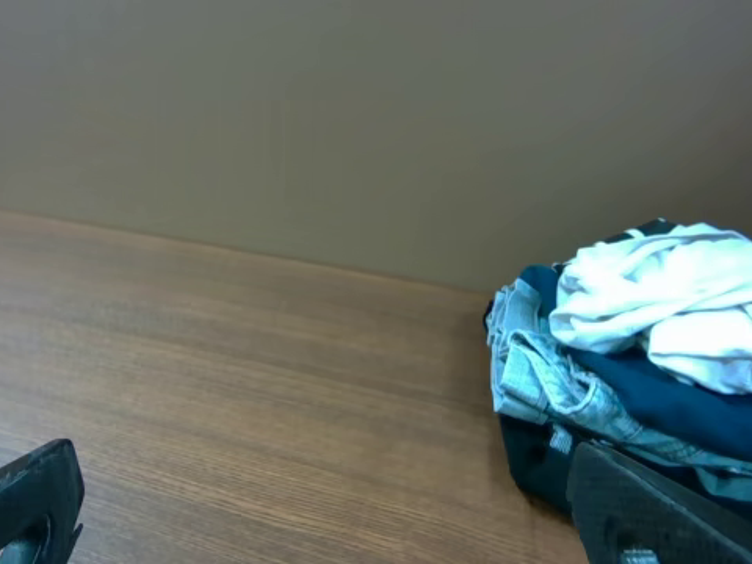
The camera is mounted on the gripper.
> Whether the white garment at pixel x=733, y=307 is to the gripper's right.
Yes
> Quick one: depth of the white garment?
13.0 in from the camera.
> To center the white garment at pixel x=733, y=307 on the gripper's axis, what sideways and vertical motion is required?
Move 10.2 in to the right and 3.3 in down.
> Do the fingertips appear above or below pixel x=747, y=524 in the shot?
In the shot, the fingertips are above pixel x=747, y=524.
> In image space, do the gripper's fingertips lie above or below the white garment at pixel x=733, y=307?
The gripper's fingertips appear below the white garment at pixel x=733, y=307 in the 2D image.
